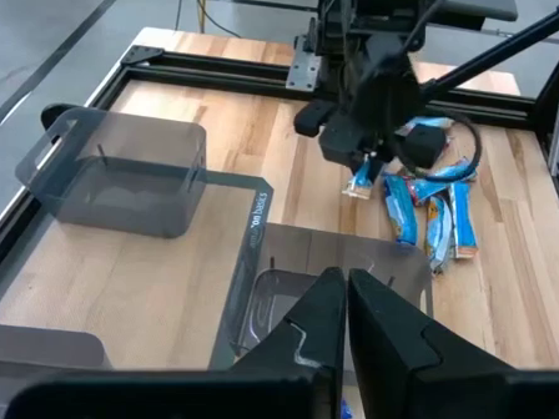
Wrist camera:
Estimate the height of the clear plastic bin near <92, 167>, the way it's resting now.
6.3 cm

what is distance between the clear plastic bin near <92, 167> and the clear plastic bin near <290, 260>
32.2 cm

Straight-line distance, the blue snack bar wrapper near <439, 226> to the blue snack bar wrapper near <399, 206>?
5.8 cm

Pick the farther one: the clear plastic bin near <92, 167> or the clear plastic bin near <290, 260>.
The clear plastic bin near <92, 167>

